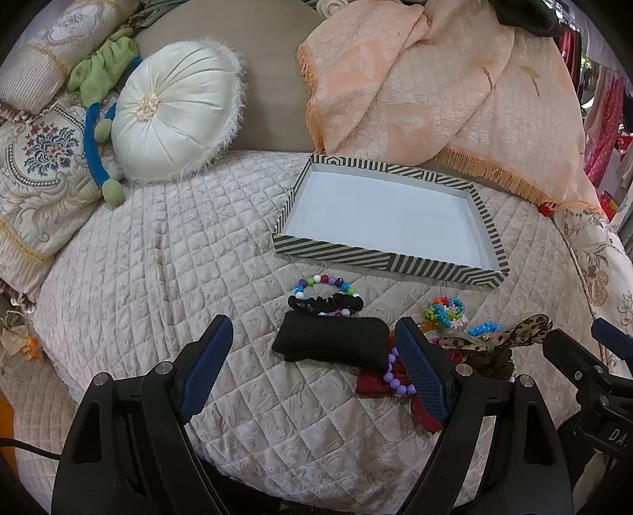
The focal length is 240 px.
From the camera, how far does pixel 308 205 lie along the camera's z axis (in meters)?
0.39

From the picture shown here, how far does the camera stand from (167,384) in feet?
0.20

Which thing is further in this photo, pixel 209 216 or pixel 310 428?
pixel 209 216

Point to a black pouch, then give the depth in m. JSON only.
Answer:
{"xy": [330, 343], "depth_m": 0.215}

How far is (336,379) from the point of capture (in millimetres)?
217

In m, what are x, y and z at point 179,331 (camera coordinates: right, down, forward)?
(-0.156, 0.084, 0.247)

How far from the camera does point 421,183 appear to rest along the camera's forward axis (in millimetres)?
428

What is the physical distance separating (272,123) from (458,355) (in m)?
0.61

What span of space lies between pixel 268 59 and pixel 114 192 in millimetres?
477

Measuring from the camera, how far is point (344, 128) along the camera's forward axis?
1.534ft

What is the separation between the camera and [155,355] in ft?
0.74

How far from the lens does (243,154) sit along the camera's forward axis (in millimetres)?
561

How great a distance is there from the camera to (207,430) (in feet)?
0.59

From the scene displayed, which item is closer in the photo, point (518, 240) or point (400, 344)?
point (400, 344)

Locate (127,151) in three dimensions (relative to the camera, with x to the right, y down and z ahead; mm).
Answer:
(-448, -259, 418)

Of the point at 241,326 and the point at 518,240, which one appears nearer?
the point at 241,326

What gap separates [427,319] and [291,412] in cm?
18.1

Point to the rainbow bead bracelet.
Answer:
[325,281]

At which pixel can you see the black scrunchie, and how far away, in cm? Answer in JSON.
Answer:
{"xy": [326, 304], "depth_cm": 24.6}

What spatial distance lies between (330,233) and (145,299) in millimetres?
279
